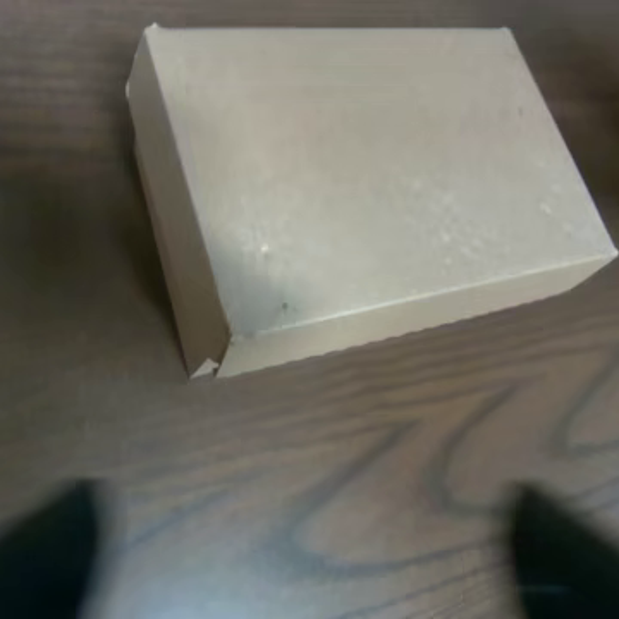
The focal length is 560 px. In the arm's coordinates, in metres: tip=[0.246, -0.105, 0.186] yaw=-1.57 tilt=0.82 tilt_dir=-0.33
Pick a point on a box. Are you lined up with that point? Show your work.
Box: at (373, 212)
Where the gripper would land if lowered vertically: (162, 494)
Gap right in the image ~ 0.063 m
Gap up in the image ~ 0.112 m
Image right, in the arm's axes = (cos(yaw), sin(yaw)) = (cos(-1.57), sin(-1.57)) = (0.001, -1.000)
Image up, in the arm's axes = (-sin(yaw), cos(yaw)) = (1.000, 0.001)
Move = gap right * image right + gap up * image up = 0.063 * (0.001, -1.000) + 0.112 * (1.000, 0.001) = (0.112, -0.063) m
New position = tip + move = (0.246, -0.105) + (0.112, -0.063) = (0.358, -0.168) m
Length of the move = sqrt(0.112**2 + (-0.063)**2) = 0.129 m
Lined up (within 0.02 m)? 0.129 >= 0.02, so no
